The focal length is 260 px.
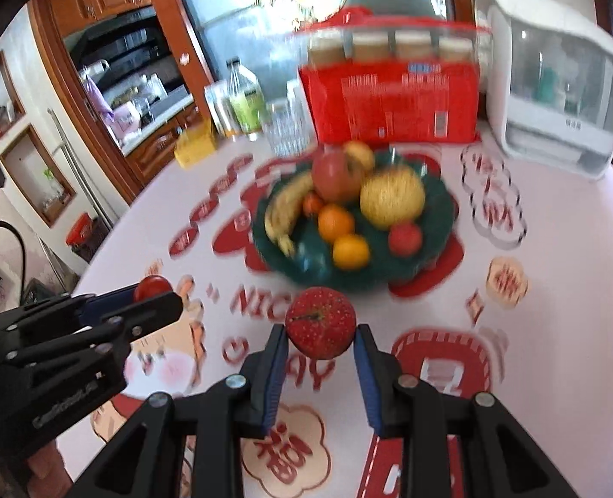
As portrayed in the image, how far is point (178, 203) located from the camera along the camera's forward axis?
456mm

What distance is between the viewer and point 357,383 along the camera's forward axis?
18.9 centimetres

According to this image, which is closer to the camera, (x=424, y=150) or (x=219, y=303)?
(x=219, y=303)

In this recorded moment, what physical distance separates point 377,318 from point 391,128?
0.987ft

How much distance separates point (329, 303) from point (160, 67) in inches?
93.01

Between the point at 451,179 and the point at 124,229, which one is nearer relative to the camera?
the point at 451,179

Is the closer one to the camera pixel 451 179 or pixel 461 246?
pixel 461 246

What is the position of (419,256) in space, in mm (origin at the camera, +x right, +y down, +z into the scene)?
(103, 7, 224)

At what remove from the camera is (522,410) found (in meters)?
0.126

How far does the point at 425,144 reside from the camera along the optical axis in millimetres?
375

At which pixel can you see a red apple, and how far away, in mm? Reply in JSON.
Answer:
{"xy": [320, 323], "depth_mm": 111}

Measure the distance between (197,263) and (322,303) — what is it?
26.3 centimetres

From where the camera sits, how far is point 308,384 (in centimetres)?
19.9

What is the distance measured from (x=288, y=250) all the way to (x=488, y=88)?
0.442 metres

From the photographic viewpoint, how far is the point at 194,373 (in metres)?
0.229

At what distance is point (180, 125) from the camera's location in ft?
4.479

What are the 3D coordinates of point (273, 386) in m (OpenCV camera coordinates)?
(-0.012, 0.048, 0.083)

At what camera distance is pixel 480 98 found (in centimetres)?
36.5
